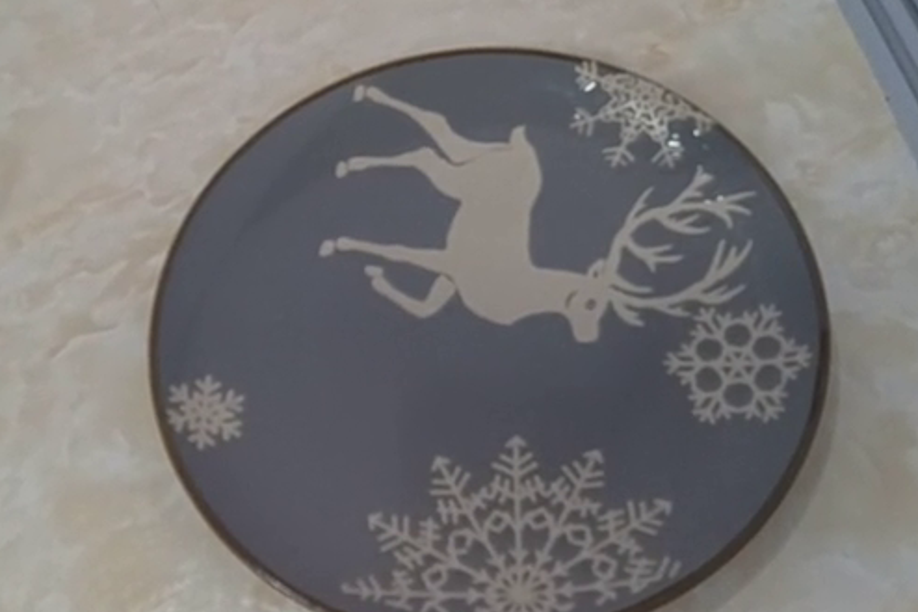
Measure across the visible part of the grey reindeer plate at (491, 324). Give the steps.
Actual size ≈ 21.0 cm
Opposite edges: (151, 348), (827, 348)
Size in pixels = 827 − 151 = 676 px
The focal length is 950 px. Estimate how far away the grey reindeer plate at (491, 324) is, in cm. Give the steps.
Distance from the camera = focal length × actual size / size in pixels = 950 × 21.0 / 676 = 29.5 cm
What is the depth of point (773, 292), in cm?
28.1
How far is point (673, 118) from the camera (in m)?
0.318
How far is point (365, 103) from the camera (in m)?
0.342
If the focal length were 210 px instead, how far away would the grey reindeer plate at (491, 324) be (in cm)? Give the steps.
Distance from the camera = focal length × actual size / size in pixels = 210 × 21.0 / 676 = 6.5 cm
